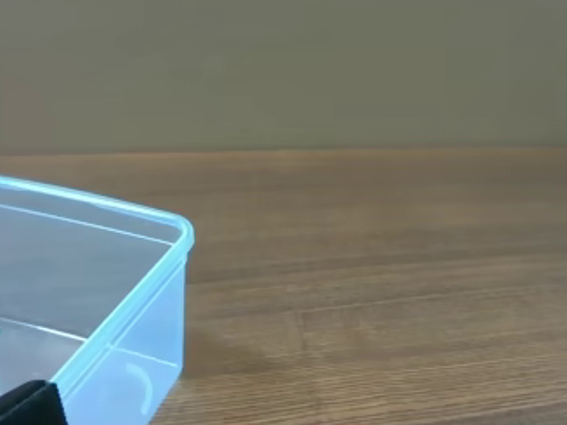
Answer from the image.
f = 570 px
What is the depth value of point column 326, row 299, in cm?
39.8
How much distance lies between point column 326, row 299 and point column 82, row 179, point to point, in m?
0.283
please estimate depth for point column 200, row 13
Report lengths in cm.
55.2
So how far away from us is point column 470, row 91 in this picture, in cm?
63.3
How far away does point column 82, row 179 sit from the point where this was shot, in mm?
551
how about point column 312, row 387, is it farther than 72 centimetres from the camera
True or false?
False
